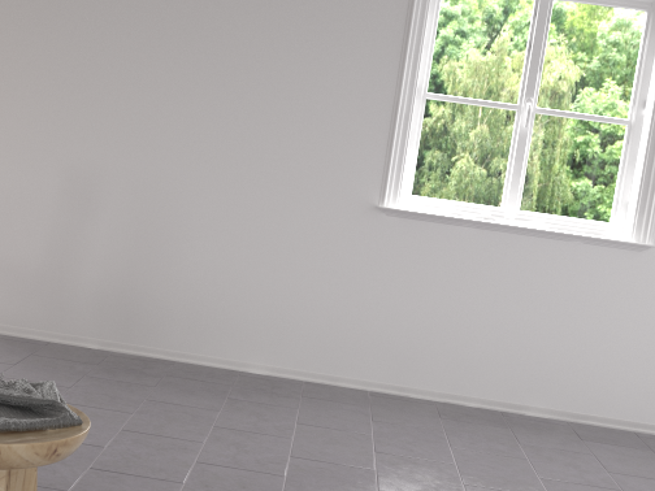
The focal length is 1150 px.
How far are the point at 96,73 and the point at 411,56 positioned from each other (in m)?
1.45

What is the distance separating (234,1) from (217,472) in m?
2.42

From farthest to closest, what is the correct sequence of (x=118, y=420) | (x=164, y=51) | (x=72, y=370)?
(x=164, y=51) > (x=72, y=370) > (x=118, y=420)

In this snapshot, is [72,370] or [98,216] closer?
[72,370]

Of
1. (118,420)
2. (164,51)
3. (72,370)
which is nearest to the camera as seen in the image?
(118,420)

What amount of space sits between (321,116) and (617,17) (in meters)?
1.45

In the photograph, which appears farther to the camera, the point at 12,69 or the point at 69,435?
the point at 12,69

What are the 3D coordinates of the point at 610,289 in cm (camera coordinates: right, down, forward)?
(128, 20, 534)

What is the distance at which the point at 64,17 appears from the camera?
5.28 meters

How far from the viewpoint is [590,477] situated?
14.5 ft

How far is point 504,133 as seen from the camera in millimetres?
5499

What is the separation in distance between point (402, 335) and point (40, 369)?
1.66 m

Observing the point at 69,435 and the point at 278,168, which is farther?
the point at 278,168

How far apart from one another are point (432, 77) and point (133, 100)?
141cm

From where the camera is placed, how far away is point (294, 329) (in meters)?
5.38

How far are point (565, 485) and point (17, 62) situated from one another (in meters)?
3.07

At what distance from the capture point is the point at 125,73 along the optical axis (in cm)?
530

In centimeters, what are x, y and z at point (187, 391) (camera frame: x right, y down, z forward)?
(-59, 61, 480)

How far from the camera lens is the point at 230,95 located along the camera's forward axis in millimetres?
5299

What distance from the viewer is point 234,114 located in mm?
5304

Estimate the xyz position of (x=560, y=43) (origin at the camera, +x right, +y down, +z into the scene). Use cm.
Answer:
(108, -94, 546)

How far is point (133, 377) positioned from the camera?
4909mm

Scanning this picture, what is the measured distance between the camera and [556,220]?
5.51 m
